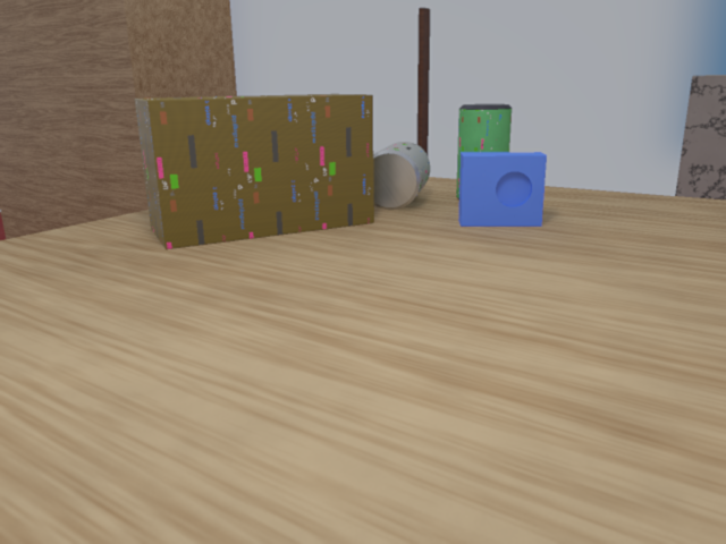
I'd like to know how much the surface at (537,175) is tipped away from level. approximately 89 degrees
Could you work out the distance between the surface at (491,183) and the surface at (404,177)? approximately 5 inches
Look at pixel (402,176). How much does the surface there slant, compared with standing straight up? approximately 0 degrees
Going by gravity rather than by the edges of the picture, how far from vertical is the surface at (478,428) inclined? approximately 90 degrees
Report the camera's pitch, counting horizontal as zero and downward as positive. approximately 18 degrees
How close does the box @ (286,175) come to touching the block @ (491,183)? approximately 4 inches
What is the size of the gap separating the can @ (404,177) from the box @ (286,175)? approximately 1 inch
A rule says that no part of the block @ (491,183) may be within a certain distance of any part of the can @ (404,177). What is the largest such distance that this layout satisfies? approximately 3 inches
